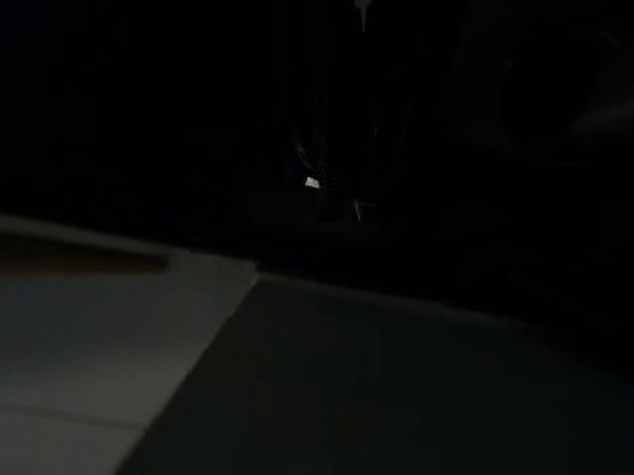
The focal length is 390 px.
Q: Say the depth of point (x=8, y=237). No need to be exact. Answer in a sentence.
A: In camera coordinates, point (x=8, y=237) has a depth of 37 centimetres.
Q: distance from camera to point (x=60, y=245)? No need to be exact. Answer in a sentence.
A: The camera is separated from point (x=60, y=245) by 43 centimetres.
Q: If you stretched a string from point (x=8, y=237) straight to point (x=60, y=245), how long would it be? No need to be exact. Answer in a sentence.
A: Taking depth into account, point (x=8, y=237) and point (x=60, y=245) are 6 centimetres apart.
